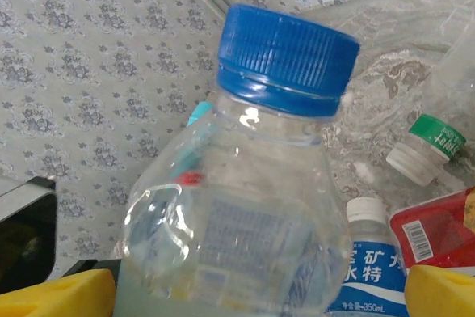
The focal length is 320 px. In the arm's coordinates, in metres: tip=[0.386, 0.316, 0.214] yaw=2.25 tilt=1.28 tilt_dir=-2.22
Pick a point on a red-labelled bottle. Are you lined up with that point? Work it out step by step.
Red-labelled bottle: pixel (459, 228)
Going straight down, the gripper lands: below the image
Gap right in the image ≈ 0.046 m
Gap up in the image ≈ 0.059 m
Image right, in the arm's axes = (cos(yaw), sin(yaw)) = (cos(2.25), sin(2.25)) = (-0.628, 0.778)
Image up, in the arm's axes = (-sin(yaw), cos(yaw)) = (-0.778, -0.628)
Move = gap right × image right + gap up × image up = 0.046 × (-0.628, 0.778) + 0.059 × (-0.778, -0.628) = (-0.075, -0.001) m
New position = tip + move = (0.386, 0.316) + (-0.075, -0.001) = (0.311, 0.315) m
Length of the move = √((-0.075)² + (-0.001)²) = 0.075 m
Lined up (within 0.02 m)? 0.075 ≥ 0.02, so no
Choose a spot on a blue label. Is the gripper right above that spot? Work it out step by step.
Blue label: pixel (366, 268)
Going straight down, the gripper lands: below the image
Gap right in the image ≈ -0.013 m
Gap up in the image ≈ 0.052 m
Image right, in the arm's axes = (cos(yaw), sin(yaw)) = (cos(2.25), sin(2.25)) = (-0.628, 0.778)
Image up, in the arm's axes = (-sin(yaw), cos(yaw)) = (-0.778, -0.628)
Move = gap right × image right + gap up × image up = -0.013 × (-0.628, 0.778) + 0.052 × (-0.778, -0.628) = (-0.032, -0.043) m
New position = tip + move = (0.386, 0.316) + (-0.032, -0.043) = (0.354, 0.273) m
Length of the move = √((-0.032)² + (-0.043)²) = 0.054 m
Lined up (within 0.02 m)? 0.054 ≥ 0.02, so no
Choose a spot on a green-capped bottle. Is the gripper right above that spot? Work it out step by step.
Green-capped bottle: pixel (426, 147)
Going straight down, the gripper lands: below the image
Gap right in the image ≈ 0.051 m
Gap up in the image ≈ 0.136 m
Image right, in the arm's axes = (cos(yaw), sin(yaw)) = (cos(2.25), sin(2.25)) = (-0.628, 0.778)
Image up, in the arm's axes = (-sin(yaw), cos(yaw)) = (-0.778, -0.628)
Move = gap right × image right + gap up × image up = 0.051 × (-0.628, 0.778) + 0.136 × (-0.778, -0.628) = (-0.138, -0.046) m
New position = tip + move = (0.386, 0.316) + (-0.138, -0.046) = (0.248, 0.270) m
Length of the move = √((-0.138)² + (-0.046)²) = 0.145 m
Lined up (within 0.02 m)? 0.145 ≥ 0.02, so no
